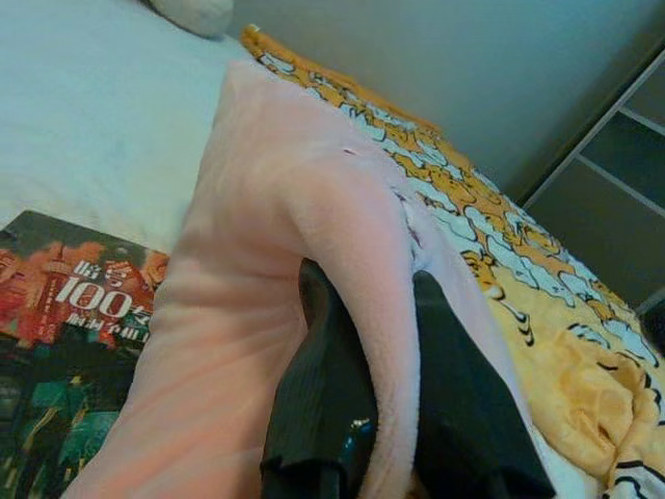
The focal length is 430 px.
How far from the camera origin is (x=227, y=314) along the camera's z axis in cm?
13.2

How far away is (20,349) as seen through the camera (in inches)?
8.95

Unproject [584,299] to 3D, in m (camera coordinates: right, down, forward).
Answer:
(0.503, 0.098, 0.847)

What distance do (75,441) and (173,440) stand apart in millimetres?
143

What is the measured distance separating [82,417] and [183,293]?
0.128 meters

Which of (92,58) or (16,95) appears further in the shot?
(92,58)

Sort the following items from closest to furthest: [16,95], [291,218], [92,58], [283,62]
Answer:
[291,218]
[16,95]
[92,58]
[283,62]

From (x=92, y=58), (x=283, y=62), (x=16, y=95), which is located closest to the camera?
(x=16, y=95)

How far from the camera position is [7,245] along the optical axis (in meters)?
0.274

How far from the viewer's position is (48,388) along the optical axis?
8.66 inches

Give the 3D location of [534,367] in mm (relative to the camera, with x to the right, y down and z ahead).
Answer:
(233, 136, 491)

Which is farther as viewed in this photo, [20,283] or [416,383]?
[20,283]

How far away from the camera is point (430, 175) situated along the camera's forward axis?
3.176ft

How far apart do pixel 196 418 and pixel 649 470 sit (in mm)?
509

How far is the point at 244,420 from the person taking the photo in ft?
0.328

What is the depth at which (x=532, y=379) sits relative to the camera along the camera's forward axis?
0.472 metres

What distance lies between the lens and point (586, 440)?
1.477ft

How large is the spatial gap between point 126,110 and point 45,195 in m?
0.214

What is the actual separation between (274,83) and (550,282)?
2.440 ft

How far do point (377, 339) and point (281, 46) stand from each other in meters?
1.163

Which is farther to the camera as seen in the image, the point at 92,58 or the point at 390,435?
the point at 92,58

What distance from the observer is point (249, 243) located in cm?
13.7

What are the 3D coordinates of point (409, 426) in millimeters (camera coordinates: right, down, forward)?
(10, 24, 59)
